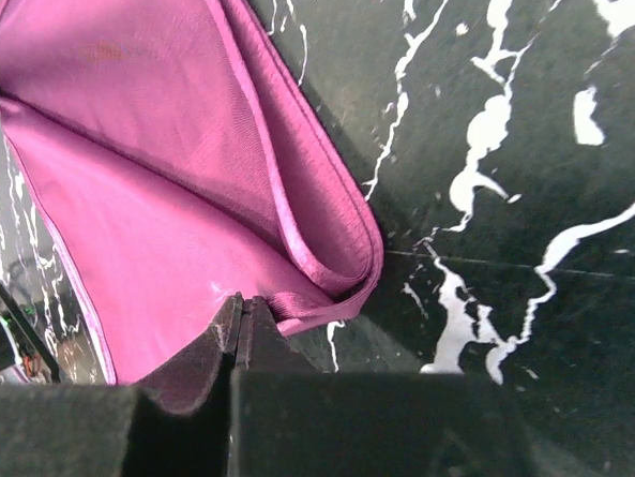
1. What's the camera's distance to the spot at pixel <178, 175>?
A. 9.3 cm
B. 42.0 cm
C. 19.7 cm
C
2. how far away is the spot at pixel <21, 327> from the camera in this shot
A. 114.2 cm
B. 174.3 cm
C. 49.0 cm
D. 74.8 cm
C
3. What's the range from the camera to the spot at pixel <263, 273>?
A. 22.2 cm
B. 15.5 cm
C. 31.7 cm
B
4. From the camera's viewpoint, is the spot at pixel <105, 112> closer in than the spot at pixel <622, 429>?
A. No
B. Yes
A
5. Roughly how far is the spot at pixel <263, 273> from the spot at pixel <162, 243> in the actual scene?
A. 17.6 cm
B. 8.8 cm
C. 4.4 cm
B
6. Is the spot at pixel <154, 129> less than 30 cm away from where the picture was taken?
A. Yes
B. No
A
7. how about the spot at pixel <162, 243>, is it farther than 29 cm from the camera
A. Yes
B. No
B
